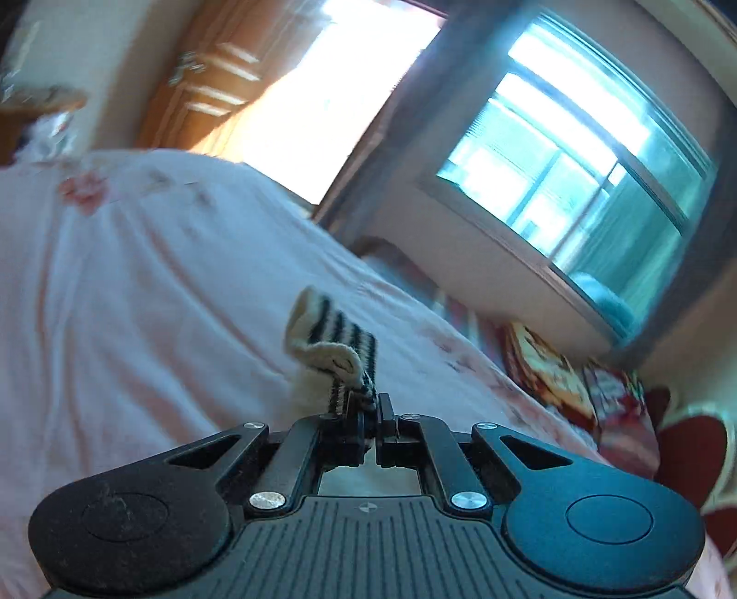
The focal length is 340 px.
(1) How far from the camera would you say the spot at 505,241 is? I need it in cm.
Solution: 179 centimetres
(2) The spot at 542,294 further away than the spot at 117,326?
Solution: yes
(3) What's the camera's distance to the spot at 252,203? I need it in cm.
Solution: 37 centimetres
(4) I'm trying to tell which is farther from the camera, the spot at 402,178 or the spot at 387,113.
Solution: the spot at 402,178
